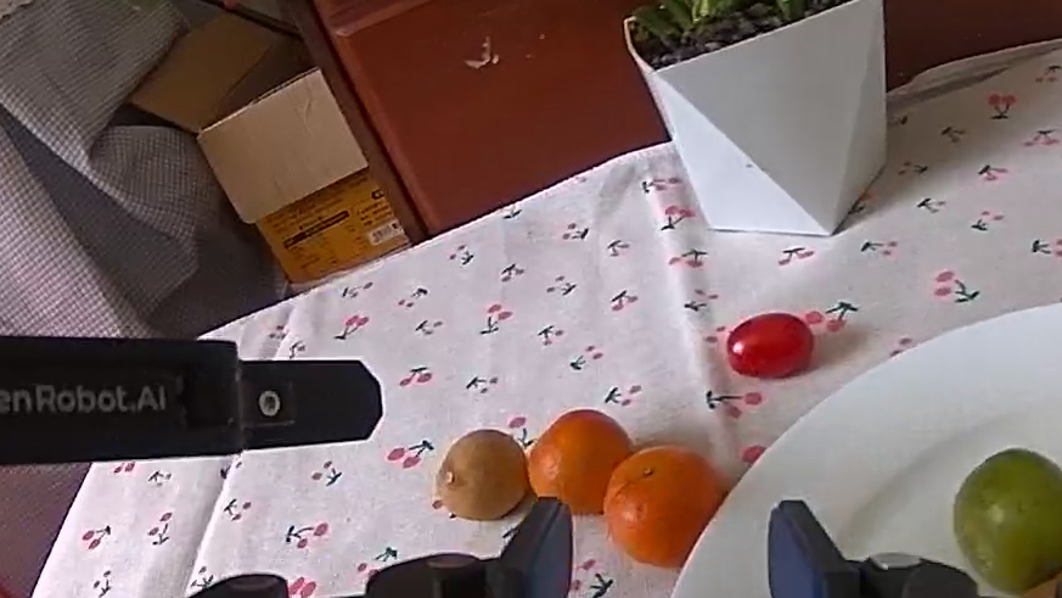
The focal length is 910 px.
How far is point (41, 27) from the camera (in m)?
0.457
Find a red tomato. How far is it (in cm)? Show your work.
Position in the image: (769, 345)
Endpoints: (725, 346), (815, 346)
Apparent size = 815 - 725 = 90 px
Physical size: about 2.8 cm
Depth = focal length * physical size / apparent size = 910 * 2.8 / 90 = 28.3 cm
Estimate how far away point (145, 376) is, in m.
0.129
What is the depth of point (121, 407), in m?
0.124
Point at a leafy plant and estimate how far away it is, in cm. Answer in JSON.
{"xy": [773, 123], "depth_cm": 31.1}
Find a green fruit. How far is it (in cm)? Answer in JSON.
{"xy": [1022, 519], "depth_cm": 17.4}
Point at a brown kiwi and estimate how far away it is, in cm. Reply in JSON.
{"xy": [483, 473], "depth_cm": 26.0}
